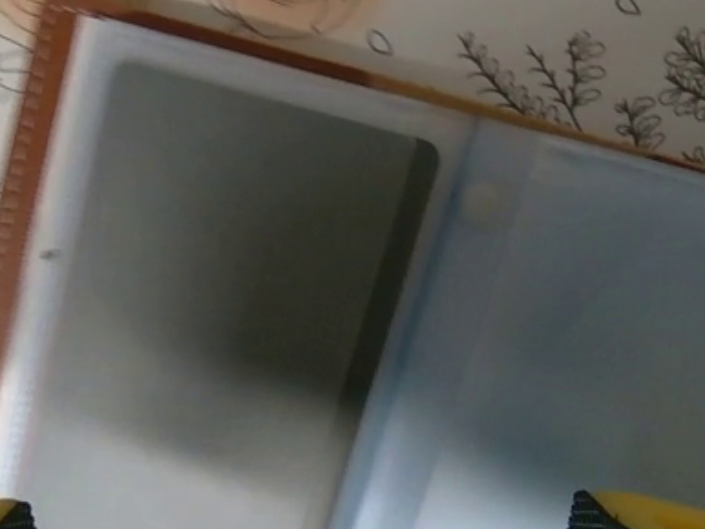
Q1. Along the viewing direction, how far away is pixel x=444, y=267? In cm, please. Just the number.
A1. 11

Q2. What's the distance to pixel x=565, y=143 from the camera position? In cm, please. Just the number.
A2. 11

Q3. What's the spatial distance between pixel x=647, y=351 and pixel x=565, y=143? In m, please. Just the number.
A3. 0.03

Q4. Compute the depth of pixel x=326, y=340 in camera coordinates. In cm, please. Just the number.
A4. 11

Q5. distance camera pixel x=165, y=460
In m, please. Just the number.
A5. 0.12

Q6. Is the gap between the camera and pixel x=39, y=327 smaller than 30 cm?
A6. Yes

